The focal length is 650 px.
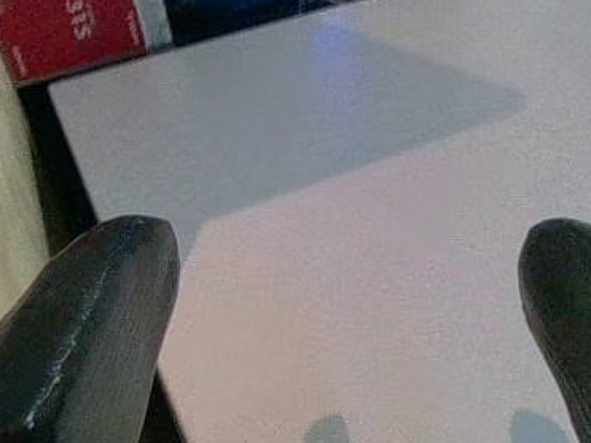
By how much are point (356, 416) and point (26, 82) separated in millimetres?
604

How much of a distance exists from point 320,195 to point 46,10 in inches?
18.39

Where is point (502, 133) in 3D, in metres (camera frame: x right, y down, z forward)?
(0.129, -0.055, 0.399)

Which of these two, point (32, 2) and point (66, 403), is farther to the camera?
point (32, 2)

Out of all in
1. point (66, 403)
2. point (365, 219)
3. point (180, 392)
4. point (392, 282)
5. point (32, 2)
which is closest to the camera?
point (66, 403)

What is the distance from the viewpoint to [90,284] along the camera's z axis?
3.02 inches

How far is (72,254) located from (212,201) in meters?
0.304

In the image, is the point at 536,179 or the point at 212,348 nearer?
the point at 212,348

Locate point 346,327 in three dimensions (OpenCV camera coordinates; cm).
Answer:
(2.1, 4.3, 27.1)

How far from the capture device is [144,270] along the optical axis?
0.291ft

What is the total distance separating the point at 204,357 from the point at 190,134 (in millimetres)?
249

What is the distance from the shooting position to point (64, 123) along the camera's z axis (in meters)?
0.551

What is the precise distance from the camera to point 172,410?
9.89 inches

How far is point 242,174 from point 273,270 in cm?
11.0

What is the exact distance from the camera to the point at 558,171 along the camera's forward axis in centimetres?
34.8

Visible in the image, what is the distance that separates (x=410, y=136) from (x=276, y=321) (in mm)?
186

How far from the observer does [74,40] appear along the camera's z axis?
2.311 feet

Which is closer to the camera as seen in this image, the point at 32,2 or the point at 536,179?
the point at 536,179

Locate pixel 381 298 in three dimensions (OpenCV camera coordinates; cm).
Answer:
(3.7, 3.3, 28.4)

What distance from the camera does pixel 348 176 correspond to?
0.385 metres

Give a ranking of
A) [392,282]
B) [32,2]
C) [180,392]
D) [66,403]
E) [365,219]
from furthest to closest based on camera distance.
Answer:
[32,2] > [365,219] > [392,282] > [180,392] > [66,403]

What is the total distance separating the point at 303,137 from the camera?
1.459 feet

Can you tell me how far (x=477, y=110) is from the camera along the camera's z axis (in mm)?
434
